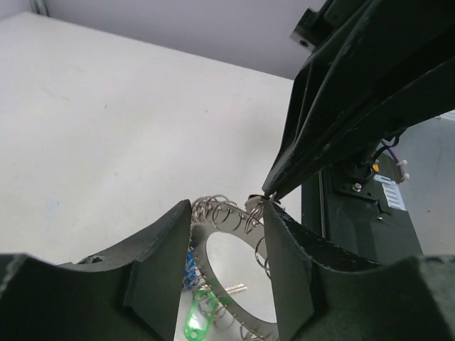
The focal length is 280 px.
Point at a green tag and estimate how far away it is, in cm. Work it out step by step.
Location: (197, 323)
Edge pixels: (189, 312), (212, 319)
Apparent span = √((212 − 189)² + (319 − 312)²) = 24 px
Real span ≈ 2.4 cm
Distance from the camera = focal length × real span ÷ apparent span = 280 × 2.4 ÷ 24 = 28.0 cm
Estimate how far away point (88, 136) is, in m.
0.42
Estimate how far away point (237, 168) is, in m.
0.43
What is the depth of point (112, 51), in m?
0.61
